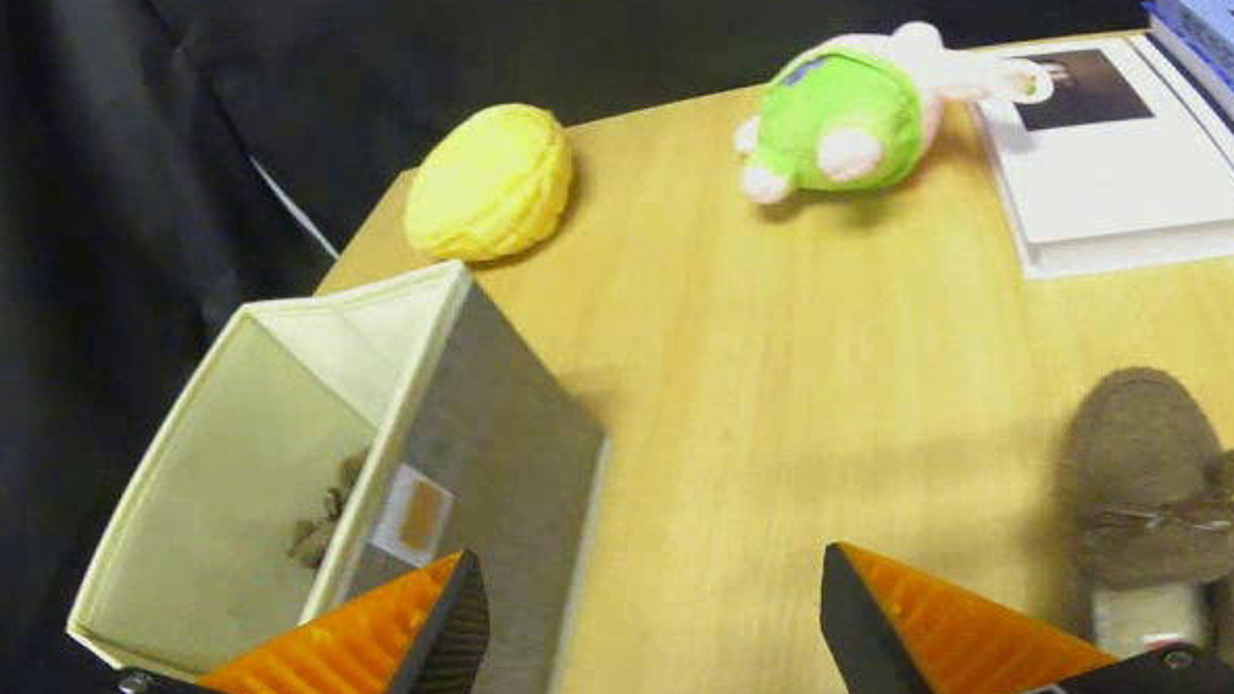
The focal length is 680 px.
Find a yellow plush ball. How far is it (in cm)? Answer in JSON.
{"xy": [492, 182], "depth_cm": 55.5}
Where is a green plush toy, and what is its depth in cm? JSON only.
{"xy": [845, 124], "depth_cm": 40.3}
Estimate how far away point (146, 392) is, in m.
0.795
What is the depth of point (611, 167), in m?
0.654
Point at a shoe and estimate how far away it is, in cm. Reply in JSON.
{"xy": [1151, 467], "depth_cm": 20.4}
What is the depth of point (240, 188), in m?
0.929
